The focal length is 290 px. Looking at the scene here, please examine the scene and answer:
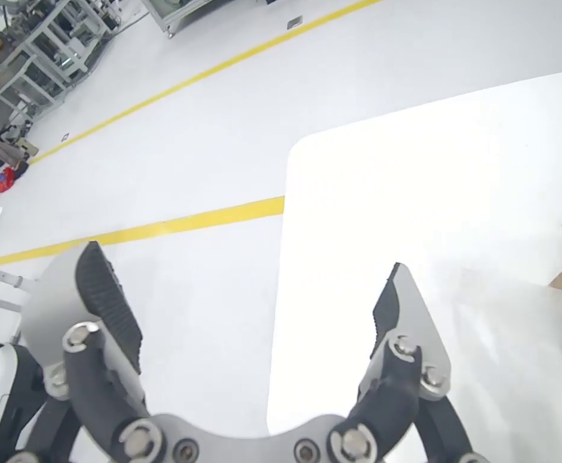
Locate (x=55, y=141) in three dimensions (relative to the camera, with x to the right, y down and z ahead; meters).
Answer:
(-2.664, -1.085, 3.114)

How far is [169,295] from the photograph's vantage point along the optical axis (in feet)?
4.511

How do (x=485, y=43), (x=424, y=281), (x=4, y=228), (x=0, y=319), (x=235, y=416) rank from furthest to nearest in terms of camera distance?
(x=4, y=228) → (x=0, y=319) → (x=485, y=43) → (x=235, y=416) → (x=424, y=281)

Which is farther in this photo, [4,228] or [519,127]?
[4,228]

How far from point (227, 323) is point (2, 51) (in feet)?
18.376

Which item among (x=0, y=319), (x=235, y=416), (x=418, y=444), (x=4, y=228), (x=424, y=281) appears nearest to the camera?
(x=418, y=444)

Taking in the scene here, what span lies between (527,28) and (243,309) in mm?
1799

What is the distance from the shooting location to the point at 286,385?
1.363 feet

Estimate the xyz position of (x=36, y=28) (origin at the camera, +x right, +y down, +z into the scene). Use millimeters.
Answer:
(-3229, -2726, 3399)

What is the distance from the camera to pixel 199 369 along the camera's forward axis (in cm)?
112.5

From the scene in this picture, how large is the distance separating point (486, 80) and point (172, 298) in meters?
1.718

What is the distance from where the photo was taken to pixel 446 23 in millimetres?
1543

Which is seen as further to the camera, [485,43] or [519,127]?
[485,43]

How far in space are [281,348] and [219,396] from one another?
2.584ft

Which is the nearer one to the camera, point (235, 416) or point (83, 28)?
point (235, 416)

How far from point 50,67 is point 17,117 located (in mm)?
1187

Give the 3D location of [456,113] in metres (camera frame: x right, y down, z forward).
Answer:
(0.303, -0.205, 0.527)

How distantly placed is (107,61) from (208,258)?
154.61 inches

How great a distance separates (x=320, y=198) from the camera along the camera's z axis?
552 millimetres

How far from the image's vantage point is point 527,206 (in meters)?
0.418

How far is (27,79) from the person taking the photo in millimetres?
3570

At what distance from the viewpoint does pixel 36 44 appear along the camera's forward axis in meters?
3.583

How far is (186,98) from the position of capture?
2.242 meters
